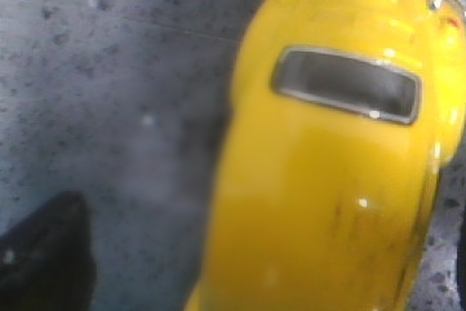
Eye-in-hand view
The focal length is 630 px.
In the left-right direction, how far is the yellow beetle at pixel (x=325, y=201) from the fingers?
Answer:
1 cm to the right, approximately.
